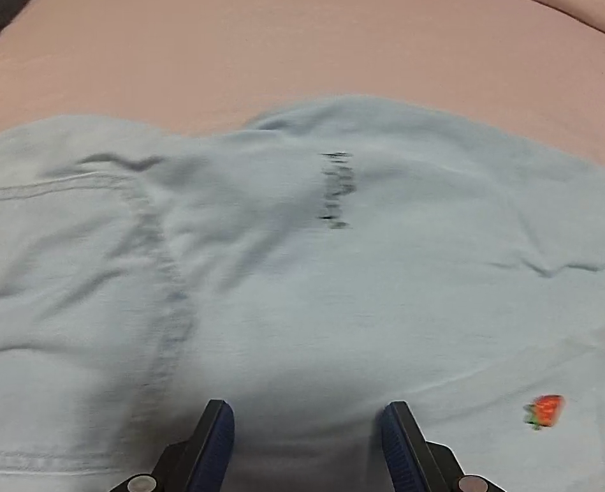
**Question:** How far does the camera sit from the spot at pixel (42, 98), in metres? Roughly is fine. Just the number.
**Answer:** 0.22

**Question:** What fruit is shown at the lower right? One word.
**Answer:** Strawberry

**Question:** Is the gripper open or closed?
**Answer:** The gripper is open.

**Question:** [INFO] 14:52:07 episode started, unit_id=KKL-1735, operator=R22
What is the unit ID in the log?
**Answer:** KKL-1735

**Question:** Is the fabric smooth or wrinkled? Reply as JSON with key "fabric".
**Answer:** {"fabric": "wrinkled"}

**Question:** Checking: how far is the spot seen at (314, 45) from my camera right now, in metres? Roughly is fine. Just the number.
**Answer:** 0.26

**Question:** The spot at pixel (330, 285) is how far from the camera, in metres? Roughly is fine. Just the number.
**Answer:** 0.14

